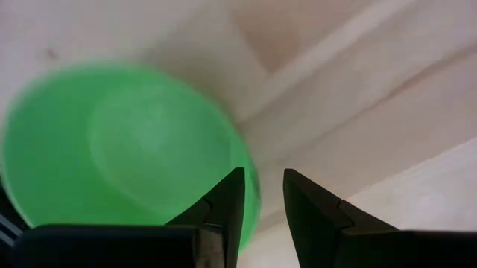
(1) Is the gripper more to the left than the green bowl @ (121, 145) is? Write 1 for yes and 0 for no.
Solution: 0
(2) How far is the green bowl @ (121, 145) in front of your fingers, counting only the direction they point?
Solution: approx. 5.5 centimetres
